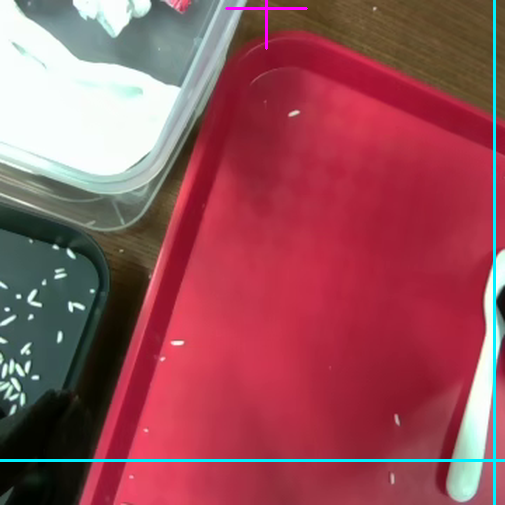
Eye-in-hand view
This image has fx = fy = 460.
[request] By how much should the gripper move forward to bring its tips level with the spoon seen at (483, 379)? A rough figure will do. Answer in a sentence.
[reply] Only counting the approach direction, the spoon seen at (483, 379) is forward of the fingertip plane by 6 inches.
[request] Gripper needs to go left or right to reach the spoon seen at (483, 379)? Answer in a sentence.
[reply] Relative to the end effector, the spoon seen at (483, 379) falls on the right.
